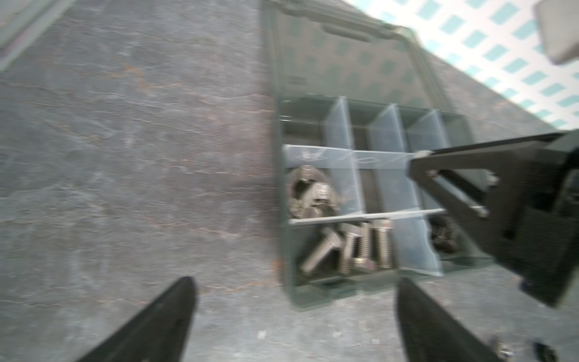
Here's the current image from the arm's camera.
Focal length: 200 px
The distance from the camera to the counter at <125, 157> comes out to eight inches.
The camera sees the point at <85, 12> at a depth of nine inches.
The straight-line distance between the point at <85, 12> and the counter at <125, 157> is seven inches.
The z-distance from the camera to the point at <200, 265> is eight inches.
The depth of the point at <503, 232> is five inches.
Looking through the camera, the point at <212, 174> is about nine inches away.
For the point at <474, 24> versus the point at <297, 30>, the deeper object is the point at <474, 24>.
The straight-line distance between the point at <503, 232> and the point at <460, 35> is nineteen inches.
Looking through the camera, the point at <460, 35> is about seventeen inches away.
